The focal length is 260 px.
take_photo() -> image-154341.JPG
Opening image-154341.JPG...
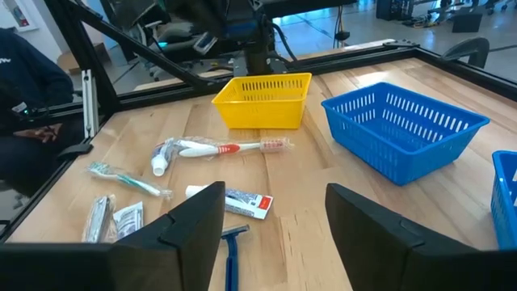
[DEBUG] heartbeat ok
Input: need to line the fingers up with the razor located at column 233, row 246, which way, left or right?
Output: left
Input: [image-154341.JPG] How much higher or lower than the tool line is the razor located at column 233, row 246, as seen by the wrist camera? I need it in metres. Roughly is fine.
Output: down: 0.12
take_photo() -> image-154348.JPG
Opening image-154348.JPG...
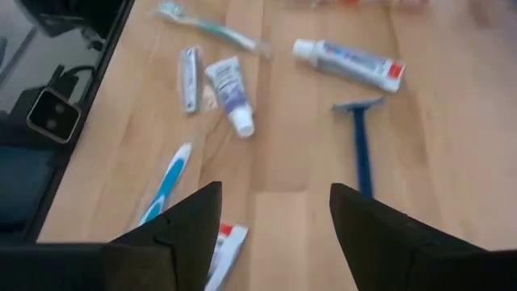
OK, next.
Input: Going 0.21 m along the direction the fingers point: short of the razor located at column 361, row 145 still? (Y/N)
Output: N
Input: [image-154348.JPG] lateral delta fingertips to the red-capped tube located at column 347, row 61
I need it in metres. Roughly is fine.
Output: right: 0.07
